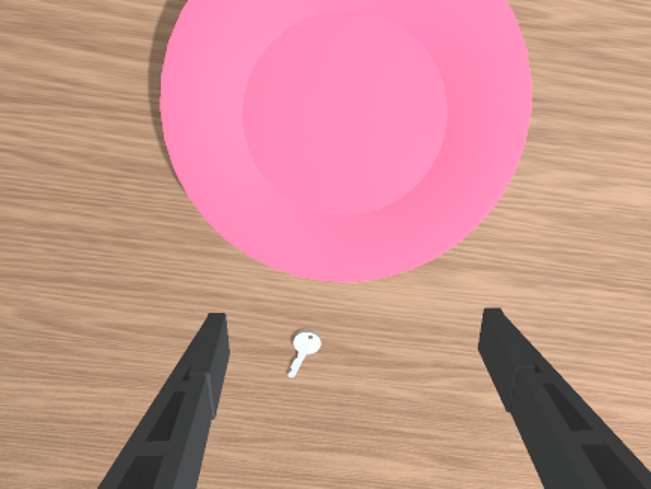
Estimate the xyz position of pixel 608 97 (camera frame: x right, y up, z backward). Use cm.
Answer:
(19.2, 10.0, -33.9)

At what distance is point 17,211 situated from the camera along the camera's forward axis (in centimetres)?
38.9

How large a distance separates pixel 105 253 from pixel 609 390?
1.503 feet

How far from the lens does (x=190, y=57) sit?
320mm

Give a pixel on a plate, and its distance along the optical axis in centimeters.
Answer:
(346,95), 33.8 centimeters

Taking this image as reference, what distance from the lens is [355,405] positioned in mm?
478

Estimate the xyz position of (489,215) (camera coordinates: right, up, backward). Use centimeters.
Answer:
(12.5, 2.2, -38.3)

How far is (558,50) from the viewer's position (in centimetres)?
32.6

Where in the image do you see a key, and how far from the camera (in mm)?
[304,348], 442 mm

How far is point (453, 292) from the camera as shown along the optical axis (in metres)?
0.416

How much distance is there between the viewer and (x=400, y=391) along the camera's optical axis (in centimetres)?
46.9

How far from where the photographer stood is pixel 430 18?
311mm

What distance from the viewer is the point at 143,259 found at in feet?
1.335

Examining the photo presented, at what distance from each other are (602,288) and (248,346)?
301 millimetres
